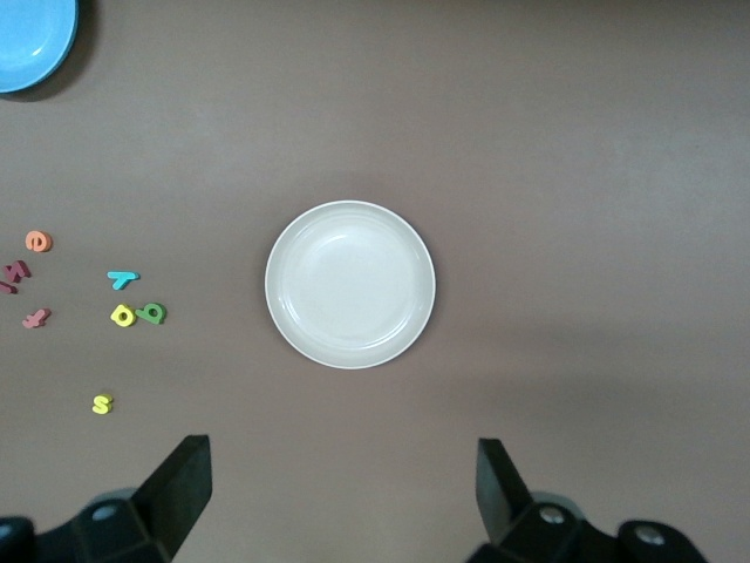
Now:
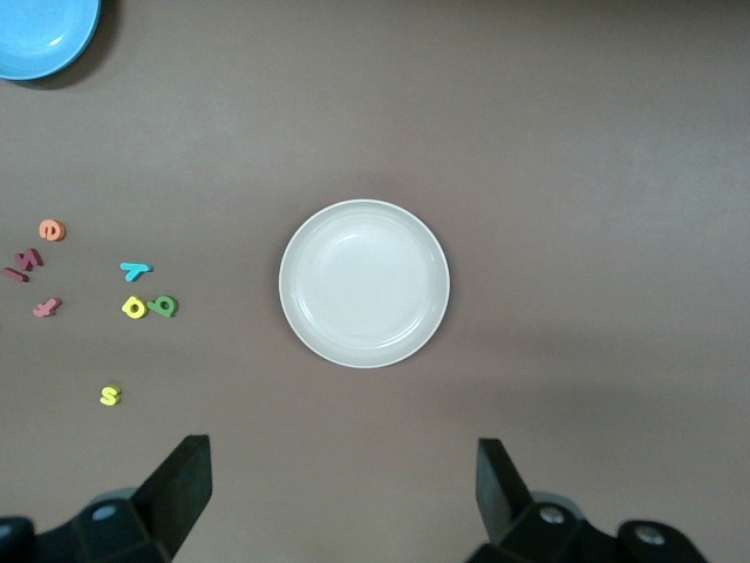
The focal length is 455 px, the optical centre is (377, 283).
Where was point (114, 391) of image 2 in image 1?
[106, 399]
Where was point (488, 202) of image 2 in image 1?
[471, 199]
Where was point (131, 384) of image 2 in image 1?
[123, 392]
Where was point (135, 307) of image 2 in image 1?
[124, 316]
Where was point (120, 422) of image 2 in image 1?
[113, 430]
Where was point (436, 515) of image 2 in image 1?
[431, 514]
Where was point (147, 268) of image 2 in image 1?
[134, 275]
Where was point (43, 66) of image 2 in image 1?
[24, 78]
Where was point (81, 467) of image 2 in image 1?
[76, 476]
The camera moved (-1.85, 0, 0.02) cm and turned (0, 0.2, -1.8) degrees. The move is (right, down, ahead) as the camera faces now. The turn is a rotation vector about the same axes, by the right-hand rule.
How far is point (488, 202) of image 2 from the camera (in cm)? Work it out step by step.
Same point in image 1: (471, 199)
Lens distortion: small
With the camera's turn undone = (471, 199) rotated by (0, -0.2, 1.8) degrees = (472, 202)
Shift in x = 472 - 488 = -16 px
Pixels from centre = 472 - 377 = 95 px
Depth = (focal length × move right - pixels from centre × move ahead) / shift = (455 × (-1.85) - 95 × 0.02) / (-16) = (-841.75 - 1.9) / (-16) = -843.65 / (-16) = 52.7 cm
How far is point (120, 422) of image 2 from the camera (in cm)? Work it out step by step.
Same point in image 1: (113, 430)
Lens distortion: small
With the camera's turn undone = (113, 430) rotated by (0, -0.2, 1.8) degrees = (106, 422)
Shift in x = 106 - 120 = -14 px
Pixels from centre = 106 - 377 = -271 px
Depth = (focal length × move right - pixels from centre × move ahead) / shift = (455 × (-1.85) - (-271) × 0.02) / (-14) = (-841.75 - (-5.42)) / (-14) = -836.33 / (-14) = 59.7 cm
